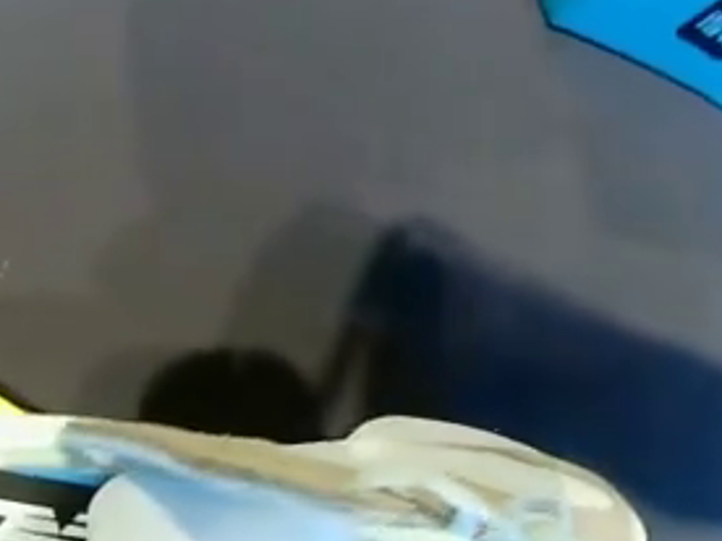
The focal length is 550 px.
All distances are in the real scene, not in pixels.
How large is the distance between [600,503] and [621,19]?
294 millimetres

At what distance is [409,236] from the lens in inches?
9.50

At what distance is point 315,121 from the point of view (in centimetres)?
24.3

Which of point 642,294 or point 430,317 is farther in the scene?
point 642,294

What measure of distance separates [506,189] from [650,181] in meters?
0.119

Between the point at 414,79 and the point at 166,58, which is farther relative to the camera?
the point at 414,79

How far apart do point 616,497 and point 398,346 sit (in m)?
0.106

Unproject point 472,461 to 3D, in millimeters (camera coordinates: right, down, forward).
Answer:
(35, 57, 158)

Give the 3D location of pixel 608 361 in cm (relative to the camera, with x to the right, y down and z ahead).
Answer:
(12.8, 4.1, 26.1)

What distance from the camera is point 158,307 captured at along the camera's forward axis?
19.9 cm

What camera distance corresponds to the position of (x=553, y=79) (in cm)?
30.4

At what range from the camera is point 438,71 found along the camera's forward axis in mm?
275

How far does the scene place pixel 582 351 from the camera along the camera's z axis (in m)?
0.257

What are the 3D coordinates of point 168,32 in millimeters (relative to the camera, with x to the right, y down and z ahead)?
(-86, -118, 235)

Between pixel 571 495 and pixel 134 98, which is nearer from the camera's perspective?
pixel 571 495

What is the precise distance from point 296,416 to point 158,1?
21.0 cm

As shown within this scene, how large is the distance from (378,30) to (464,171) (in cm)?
8.9

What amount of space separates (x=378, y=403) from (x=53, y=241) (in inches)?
5.73

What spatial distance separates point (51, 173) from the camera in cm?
20.0

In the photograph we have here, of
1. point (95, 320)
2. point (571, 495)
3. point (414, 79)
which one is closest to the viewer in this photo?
point (571, 495)

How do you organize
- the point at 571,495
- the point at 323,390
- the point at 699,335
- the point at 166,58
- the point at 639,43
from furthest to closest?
the point at 639,43 > the point at 699,335 > the point at 166,58 > the point at 323,390 > the point at 571,495

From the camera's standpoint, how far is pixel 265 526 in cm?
9.9

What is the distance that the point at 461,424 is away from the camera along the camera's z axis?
22.5 centimetres
